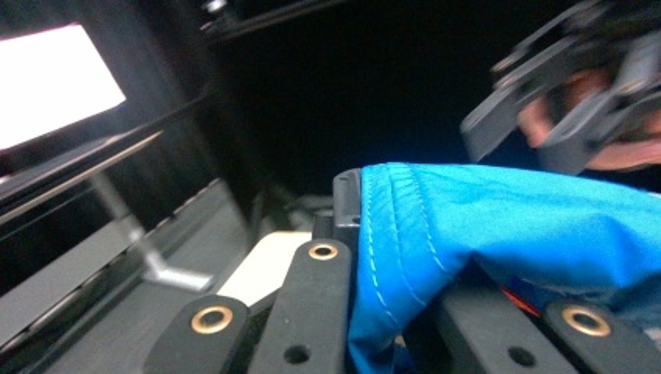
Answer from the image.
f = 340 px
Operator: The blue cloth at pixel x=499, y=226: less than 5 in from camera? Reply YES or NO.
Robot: YES
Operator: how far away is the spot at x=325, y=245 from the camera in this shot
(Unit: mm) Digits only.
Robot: 76
